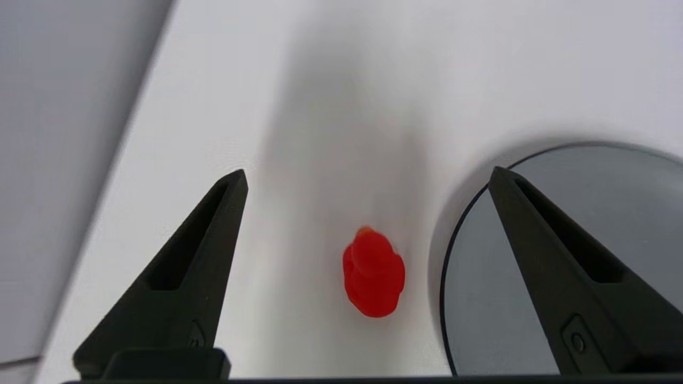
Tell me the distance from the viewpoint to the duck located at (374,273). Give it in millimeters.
206 mm
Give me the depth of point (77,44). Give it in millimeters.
241 mm
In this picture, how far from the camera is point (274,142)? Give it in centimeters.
27.3 cm
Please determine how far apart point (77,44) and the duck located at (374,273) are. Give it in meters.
0.260 m
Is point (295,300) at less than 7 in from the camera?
nope
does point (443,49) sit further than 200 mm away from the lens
yep
